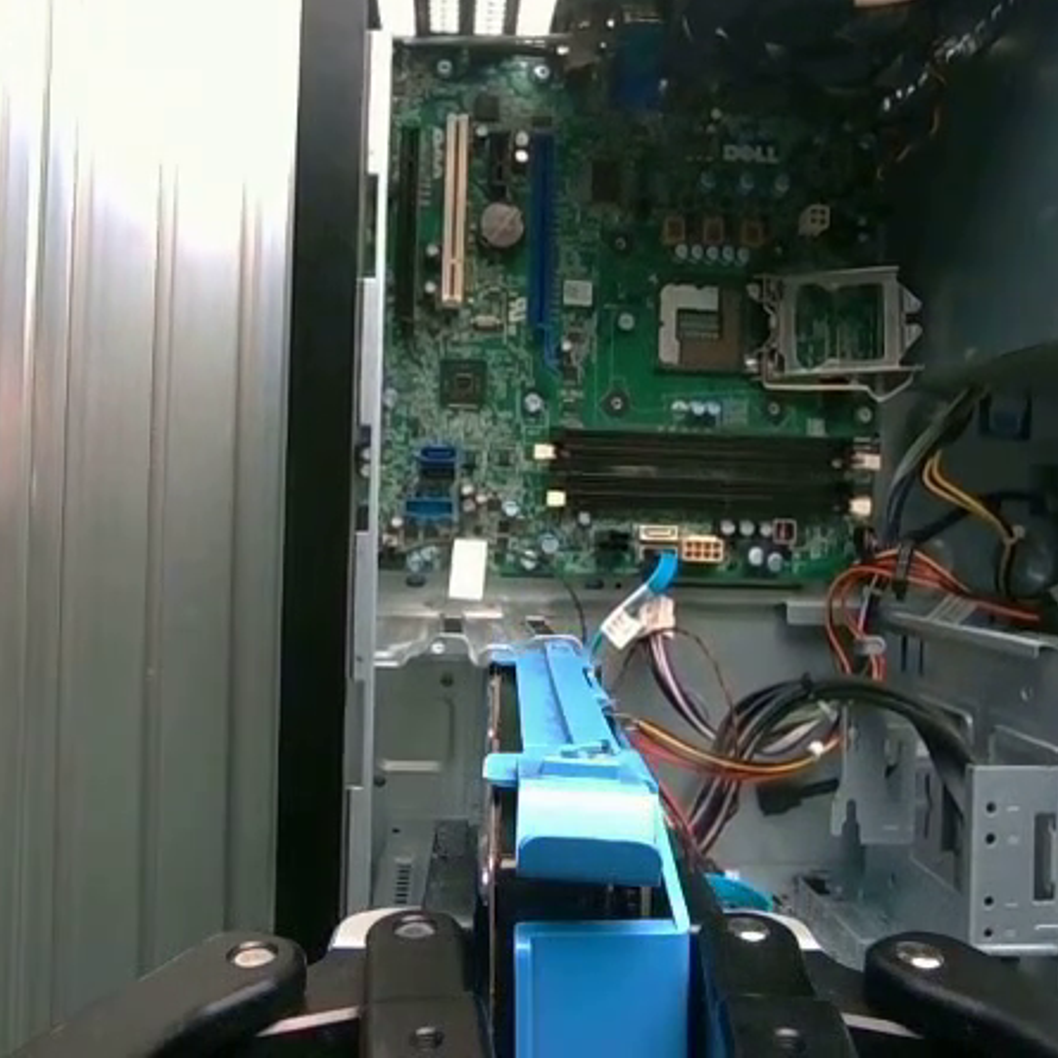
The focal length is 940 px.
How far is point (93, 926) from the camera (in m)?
0.438
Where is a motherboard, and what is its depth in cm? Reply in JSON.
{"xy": [652, 331], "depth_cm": 43.9}
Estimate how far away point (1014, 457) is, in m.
0.459
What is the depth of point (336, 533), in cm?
27.4
